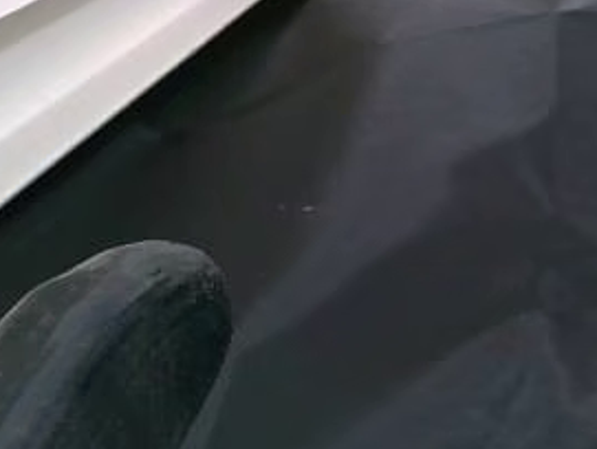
Input: Say the depth of the spot at pixel column 230, row 108. [mm] Number only.
Output: 378
Input: am i right that the spot at pixel column 29, row 375 is further from camera than the spot at pixel column 210, row 128
Return a boolean.
Output: False
Input: What's the 3D distance the spot at pixel column 465, row 62 to the spot at pixel column 230, row 108? [mm] Number only.
Output: 101
Input: Give me the depth of the spot at pixel column 362, row 62. [mm] Number only.
Output: 368
Input: What's the camera depth reading for the spot at pixel column 498, row 417? [mm] Number only.
Output: 210
Input: In this picture, how far from the camera is the spot at pixel column 558, row 403? [mm] Number only.
Output: 208
Input: How far into the scene is the spot at pixel column 465, row 62, counting from the camera? [mm] Number only.
Output: 345
Input: The spot at pixel column 362, row 62 from the spot at pixel column 498, row 417, distance? [mm] Number only.
Output: 195
